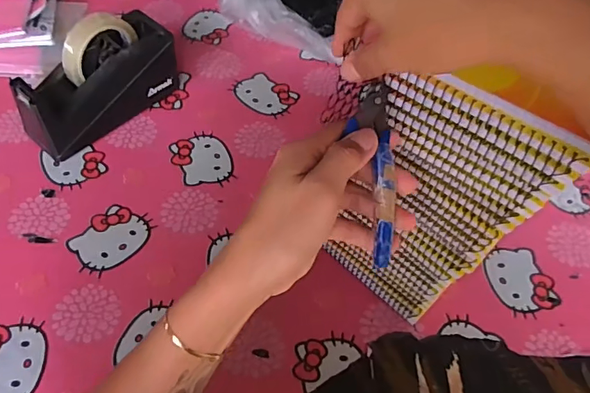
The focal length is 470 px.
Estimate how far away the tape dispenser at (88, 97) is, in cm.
58.7
